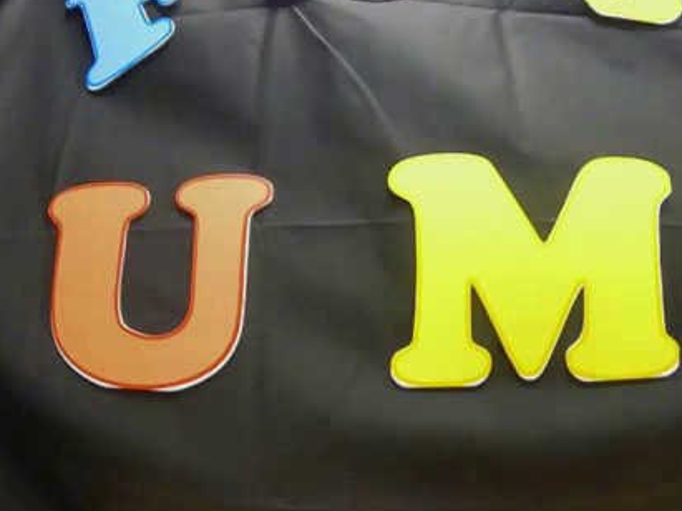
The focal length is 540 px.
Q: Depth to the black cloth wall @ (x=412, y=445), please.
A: It's about 54.8 cm away.
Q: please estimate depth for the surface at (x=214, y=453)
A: I'd say 57.4 cm.
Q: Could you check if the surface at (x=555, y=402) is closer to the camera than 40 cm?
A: no
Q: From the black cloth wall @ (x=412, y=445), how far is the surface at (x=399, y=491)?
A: Around 7.1 cm, point to point.
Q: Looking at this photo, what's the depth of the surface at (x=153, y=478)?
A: Its depth is about 58.6 cm.
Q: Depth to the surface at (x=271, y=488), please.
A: Its depth is about 56.5 cm.
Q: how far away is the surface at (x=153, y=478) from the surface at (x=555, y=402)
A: Just about 50.2 cm.
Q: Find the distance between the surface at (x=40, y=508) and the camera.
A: The depth is 63.4 cm.
